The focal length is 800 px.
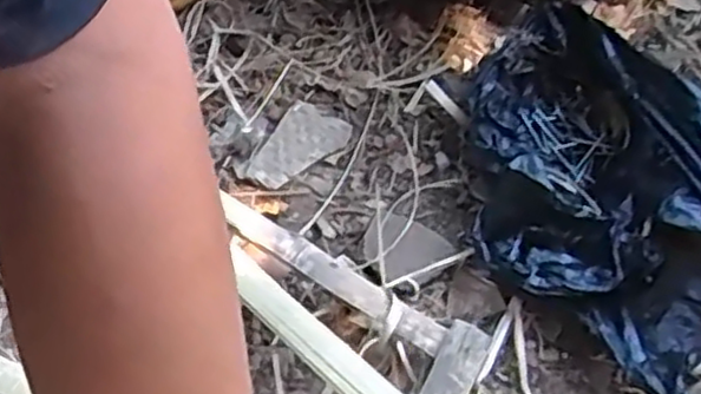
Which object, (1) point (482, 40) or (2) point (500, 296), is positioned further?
(1) point (482, 40)

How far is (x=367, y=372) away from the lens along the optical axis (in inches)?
16.73

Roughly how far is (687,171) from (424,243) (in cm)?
15.0

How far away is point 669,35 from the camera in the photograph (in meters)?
0.588

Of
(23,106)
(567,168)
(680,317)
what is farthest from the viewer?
(567,168)

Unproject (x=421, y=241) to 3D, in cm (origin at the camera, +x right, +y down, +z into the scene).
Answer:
(4.1, 2.5, 48.1)

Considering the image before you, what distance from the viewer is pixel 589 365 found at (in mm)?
473

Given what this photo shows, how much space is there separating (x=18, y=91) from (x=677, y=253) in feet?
1.287

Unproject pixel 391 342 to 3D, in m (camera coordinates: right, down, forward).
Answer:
(0.021, 0.078, 0.442)

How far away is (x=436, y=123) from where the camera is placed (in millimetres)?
544

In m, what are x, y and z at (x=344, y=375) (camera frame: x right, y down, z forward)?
(-0.004, 0.092, 0.423)

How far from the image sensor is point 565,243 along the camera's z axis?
18.27 inches

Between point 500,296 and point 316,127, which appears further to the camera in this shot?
point 316,127

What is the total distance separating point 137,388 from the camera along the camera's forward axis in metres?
0.221

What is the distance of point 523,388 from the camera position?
0.464m

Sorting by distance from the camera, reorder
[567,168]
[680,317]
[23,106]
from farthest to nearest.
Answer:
[567,168]
[680,317]
[23,106]

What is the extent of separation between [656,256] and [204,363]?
0.325m

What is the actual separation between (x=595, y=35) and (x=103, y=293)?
39.5cm

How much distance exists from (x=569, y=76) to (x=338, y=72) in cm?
15.4

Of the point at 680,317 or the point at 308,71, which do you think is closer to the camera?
the point at 680,317

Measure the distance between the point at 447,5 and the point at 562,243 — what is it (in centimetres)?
20.4

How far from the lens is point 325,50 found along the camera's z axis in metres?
0.561

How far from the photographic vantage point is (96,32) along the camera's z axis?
0.616ft
